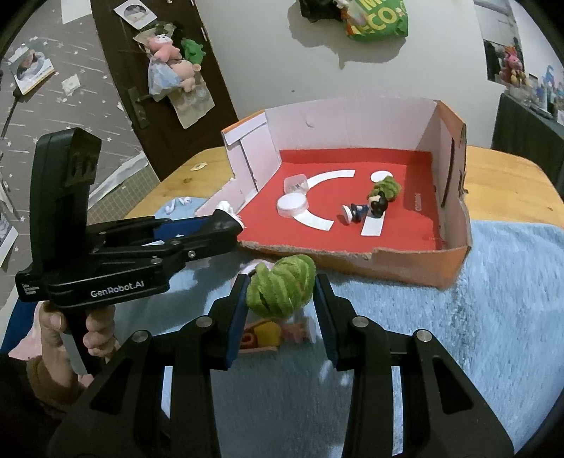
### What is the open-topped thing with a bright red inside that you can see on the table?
A cardboard box

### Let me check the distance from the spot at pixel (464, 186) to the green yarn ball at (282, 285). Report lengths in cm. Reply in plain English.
20 centimetres

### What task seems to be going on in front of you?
Someone seems to be setting up to film or photograph small objects on a table.

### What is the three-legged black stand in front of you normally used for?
Holding a camera steady

